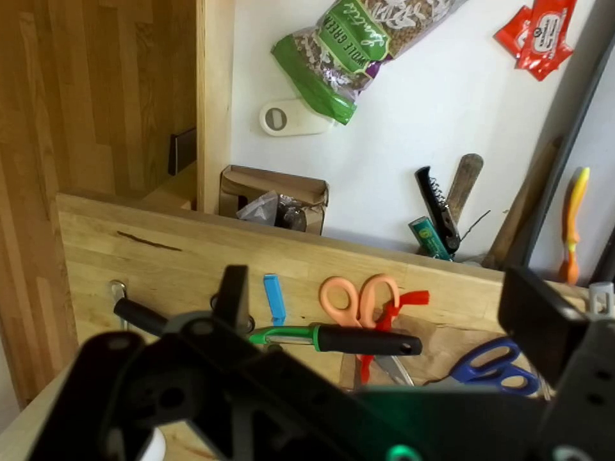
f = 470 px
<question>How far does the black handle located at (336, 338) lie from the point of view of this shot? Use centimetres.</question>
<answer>51.9</answer>
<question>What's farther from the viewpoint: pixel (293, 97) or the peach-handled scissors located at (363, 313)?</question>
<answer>pixel (293, 97)</answer>
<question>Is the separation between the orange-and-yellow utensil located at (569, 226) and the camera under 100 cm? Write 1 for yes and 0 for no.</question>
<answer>1</answer>
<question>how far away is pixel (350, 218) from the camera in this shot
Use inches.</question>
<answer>27.2</answer>
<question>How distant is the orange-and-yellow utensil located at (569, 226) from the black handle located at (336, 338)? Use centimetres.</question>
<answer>35.7</answer>
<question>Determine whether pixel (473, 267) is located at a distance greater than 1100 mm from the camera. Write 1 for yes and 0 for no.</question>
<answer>0</answer>
